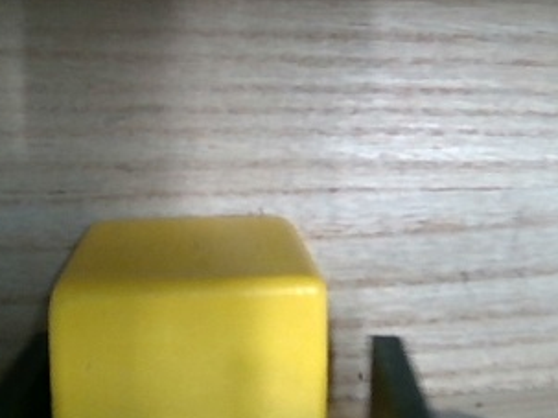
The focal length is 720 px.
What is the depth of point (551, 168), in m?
0.184
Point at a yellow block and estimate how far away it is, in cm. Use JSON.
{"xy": [186, 319], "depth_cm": 12.9}
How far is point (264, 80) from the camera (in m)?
0.173
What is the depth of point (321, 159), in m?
0.177
